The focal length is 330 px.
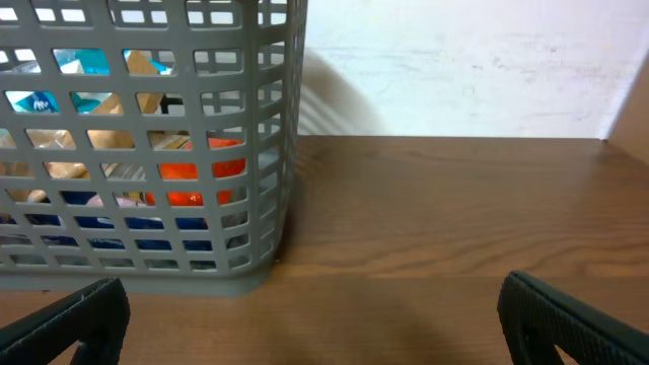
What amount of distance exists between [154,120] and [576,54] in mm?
669

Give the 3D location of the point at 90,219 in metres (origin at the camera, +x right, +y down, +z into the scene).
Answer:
(-0.170, 0.028, 0.241)

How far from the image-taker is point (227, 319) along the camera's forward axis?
280mm

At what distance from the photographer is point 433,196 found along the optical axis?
452mm

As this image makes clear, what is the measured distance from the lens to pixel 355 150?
571 millimetres

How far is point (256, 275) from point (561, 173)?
49.5 centimetres

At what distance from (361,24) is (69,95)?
0.456 meters

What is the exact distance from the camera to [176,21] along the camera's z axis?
15.7 cm

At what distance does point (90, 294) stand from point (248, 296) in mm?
236

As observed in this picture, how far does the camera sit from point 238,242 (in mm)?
264

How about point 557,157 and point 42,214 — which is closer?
point 42,214

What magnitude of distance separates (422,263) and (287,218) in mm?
164

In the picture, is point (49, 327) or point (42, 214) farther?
point (42, 214)

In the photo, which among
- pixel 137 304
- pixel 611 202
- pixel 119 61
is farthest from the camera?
pixel 611 202

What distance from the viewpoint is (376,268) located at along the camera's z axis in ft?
1.097

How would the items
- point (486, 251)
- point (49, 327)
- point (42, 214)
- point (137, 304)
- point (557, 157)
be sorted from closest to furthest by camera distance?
point (49, 327)
point (42, 214)
point (137, 304)
point (486, 251)
point (557, 157)

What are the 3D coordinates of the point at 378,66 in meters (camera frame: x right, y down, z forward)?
(0.098, -0.197, 0.566)

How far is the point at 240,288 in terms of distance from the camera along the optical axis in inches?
11.74

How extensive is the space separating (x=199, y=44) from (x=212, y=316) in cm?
22.3

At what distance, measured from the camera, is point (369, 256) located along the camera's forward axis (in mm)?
350

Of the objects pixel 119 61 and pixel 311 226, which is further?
pixel 311 226

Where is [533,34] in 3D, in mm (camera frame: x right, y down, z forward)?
(351, -241, 538)

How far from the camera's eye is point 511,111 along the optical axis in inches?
23.90
